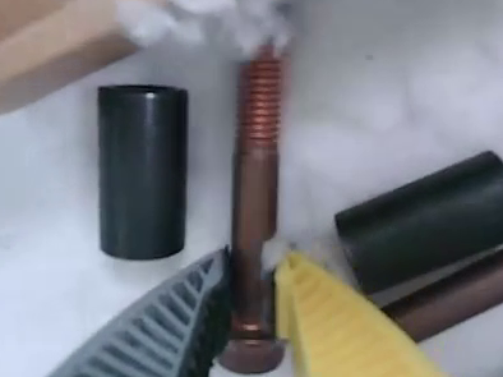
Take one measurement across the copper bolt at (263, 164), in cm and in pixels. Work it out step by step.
Physical size ≈ 6.9 cm
Opposite edges: (250, 374), (271, 50)
Size in the image = √((271 − 250)² + (374 − 50)²) = 325 px
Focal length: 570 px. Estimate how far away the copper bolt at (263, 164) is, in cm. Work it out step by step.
Distance = focal length × physical size / size in the image = 570 × 6.9 / 325 = 12.1 cm
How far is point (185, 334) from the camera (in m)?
0.10
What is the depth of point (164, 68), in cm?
12.6
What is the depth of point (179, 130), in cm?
11.9
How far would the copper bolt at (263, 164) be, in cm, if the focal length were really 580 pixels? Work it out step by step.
Distance = focal length × physical size / size in the image = 580 × 6.9 / 325 = 12.3 cm
